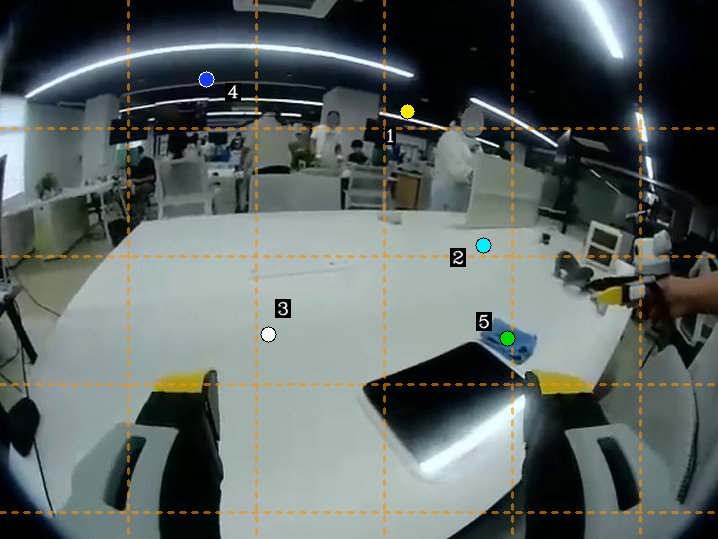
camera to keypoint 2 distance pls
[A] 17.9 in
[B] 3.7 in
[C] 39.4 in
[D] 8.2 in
[C] 39.4 in

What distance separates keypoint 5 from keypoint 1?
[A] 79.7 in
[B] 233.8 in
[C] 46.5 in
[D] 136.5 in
[B] 233.8 in

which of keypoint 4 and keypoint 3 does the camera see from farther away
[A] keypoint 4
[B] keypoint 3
[A] keypoint 4

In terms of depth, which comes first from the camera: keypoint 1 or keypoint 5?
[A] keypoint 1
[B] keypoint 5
[B] keypoint 5

